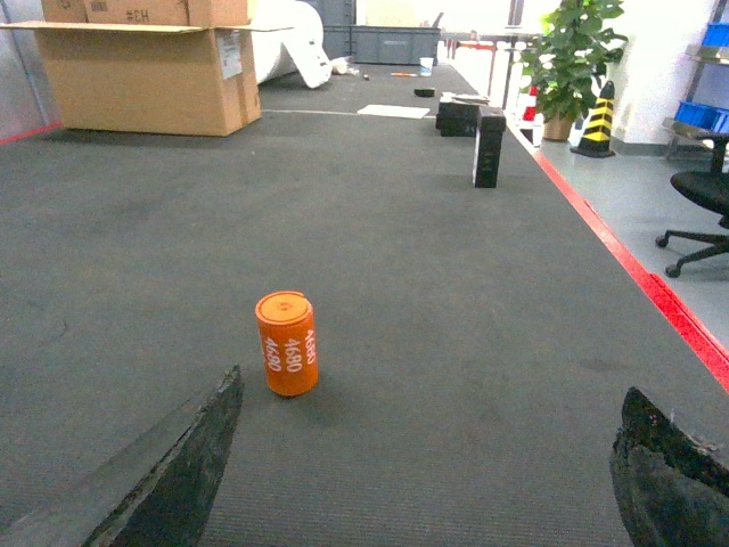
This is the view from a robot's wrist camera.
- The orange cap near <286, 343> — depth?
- Somewhere near 36.1 cm.
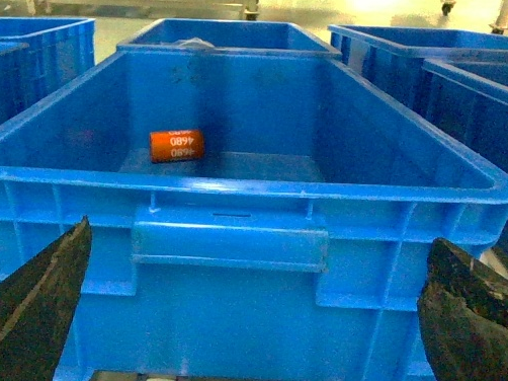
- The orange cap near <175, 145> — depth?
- Somewhere near 59.7 cm.
